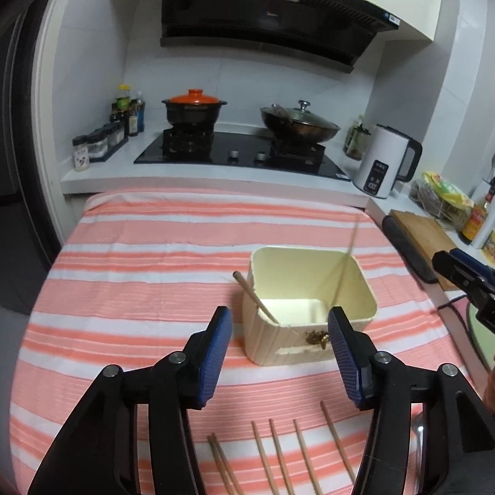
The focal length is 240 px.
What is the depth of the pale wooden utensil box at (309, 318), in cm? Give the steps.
True size ≈ 16.7 cm
Opposite edges: (309, 248), (309, 361)
Apparent size = 361 - 248 = 113 px
Distance from the camera = focal length × true size / apparent size = 240 × 16.7 / 113 = 35.5 cm
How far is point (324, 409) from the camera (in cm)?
27.9
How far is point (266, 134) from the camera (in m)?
1.057
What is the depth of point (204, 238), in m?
0.496
